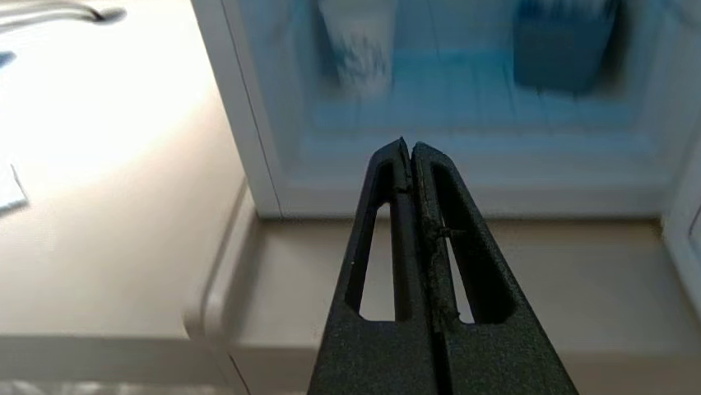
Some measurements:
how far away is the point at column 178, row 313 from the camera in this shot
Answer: 0.436m.
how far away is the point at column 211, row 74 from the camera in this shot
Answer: 0.713m.
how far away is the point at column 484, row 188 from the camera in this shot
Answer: 0.436m.
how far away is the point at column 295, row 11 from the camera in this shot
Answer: 0.448m.
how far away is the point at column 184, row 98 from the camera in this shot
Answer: 0.673m.
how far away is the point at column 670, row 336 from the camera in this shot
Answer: 0.378m.
